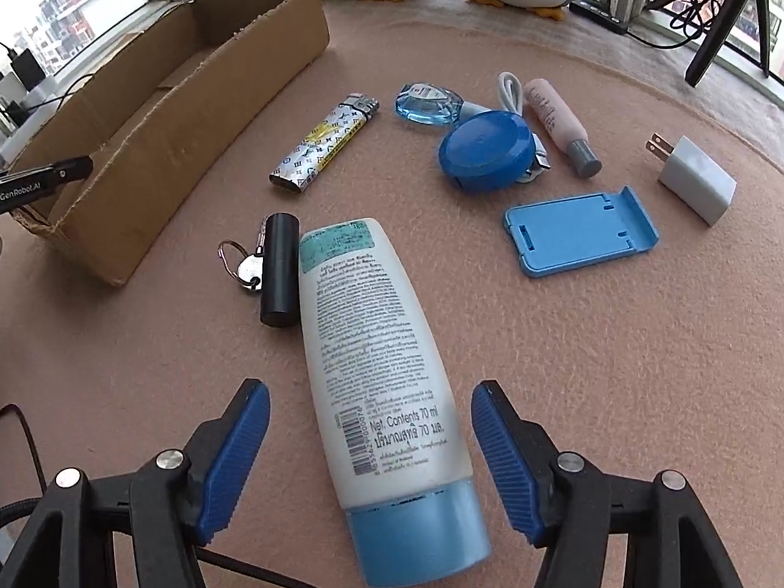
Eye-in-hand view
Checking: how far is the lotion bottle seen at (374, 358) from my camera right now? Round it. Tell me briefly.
The lotion bottle seen at (374, 358) sits 0.12 m from the camera.
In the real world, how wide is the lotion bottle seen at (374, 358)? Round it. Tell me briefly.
For the lotion bottle seen at (374, 358), the width is 0.05 m.
